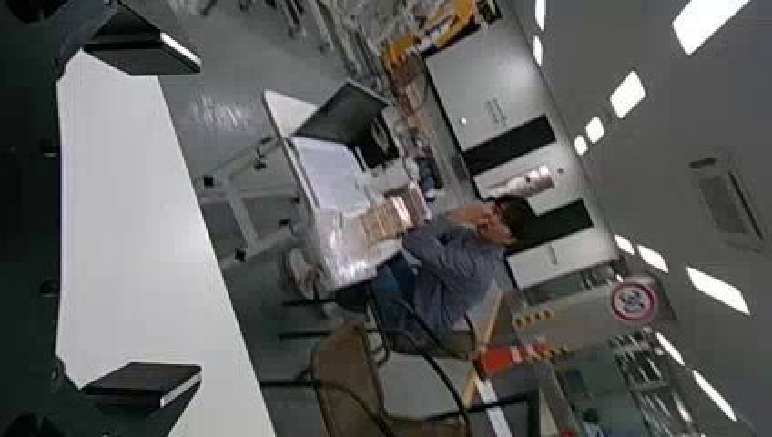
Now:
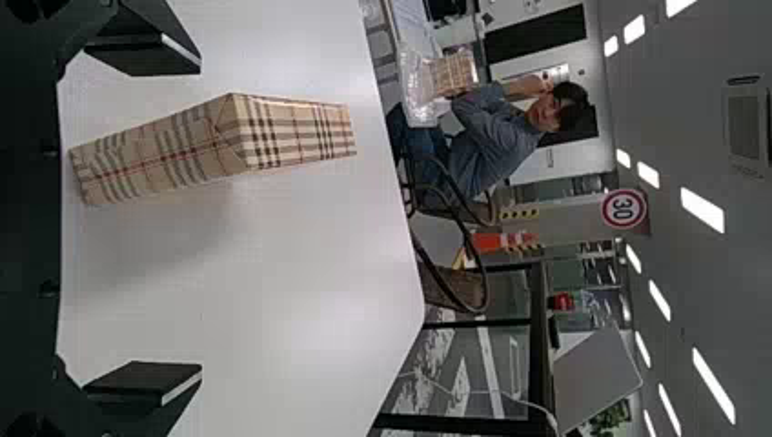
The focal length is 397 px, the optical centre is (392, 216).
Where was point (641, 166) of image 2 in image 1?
[644, 251]
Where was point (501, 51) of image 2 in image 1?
[484, 162]
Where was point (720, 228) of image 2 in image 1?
[742, 307]
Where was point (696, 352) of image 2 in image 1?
out of view
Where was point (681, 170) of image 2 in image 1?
[682, 252]
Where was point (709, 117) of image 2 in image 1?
[687, 198]
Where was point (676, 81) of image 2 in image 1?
[646, 168]
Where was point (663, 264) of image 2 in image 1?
[702, 353]
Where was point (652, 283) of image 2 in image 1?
[698, 375]
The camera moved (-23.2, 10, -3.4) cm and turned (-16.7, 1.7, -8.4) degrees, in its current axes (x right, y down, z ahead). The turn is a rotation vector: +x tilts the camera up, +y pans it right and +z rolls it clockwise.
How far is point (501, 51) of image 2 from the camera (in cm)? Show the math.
Match in image 1: (484, 162)
Lens distortion: small
With the camera's turn undone = (484, 162) rotated by (16.7, -1.7, 8.4) degrees = (495, 52)
Shift in x = 495 − 501 = -6 px, too small to triangulate
Depth by eye ≈ 916.8 cm
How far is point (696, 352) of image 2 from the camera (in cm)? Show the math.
Match in image 1: out of view, so can't triangulate
Depth by eye ≈ 534.6 cm
